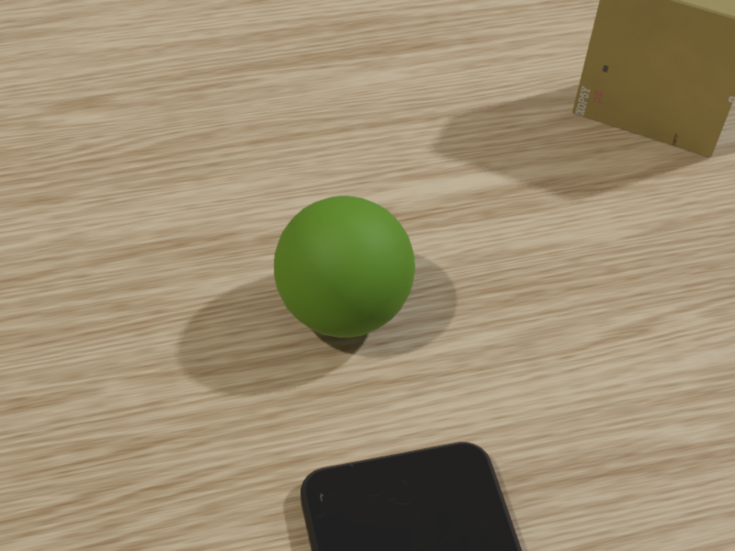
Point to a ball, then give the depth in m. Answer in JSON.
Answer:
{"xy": [344, 266], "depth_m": 0.418}

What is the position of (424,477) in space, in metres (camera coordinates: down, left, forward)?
(0.075, -0.021, 0.411)

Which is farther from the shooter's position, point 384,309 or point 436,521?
point 384,309

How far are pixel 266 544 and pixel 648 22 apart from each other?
0.920ft

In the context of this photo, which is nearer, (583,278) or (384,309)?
(384,309)

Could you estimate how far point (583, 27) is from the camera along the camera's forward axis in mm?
594

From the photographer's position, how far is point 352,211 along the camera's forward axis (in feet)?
1.40

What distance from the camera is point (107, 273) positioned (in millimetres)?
476

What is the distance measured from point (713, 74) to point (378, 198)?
0.16 meters

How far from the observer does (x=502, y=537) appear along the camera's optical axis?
0.40m

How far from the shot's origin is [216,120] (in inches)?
21.16

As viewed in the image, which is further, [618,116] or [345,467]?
[618,116]

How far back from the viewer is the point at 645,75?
0.52 m

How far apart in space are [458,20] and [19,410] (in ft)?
1.01

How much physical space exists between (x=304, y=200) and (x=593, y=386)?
15.4cm

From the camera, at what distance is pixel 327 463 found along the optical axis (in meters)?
0.42

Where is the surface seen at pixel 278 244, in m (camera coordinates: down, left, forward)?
(-0.012, 0.035, 0.438)

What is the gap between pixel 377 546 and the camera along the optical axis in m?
0.39
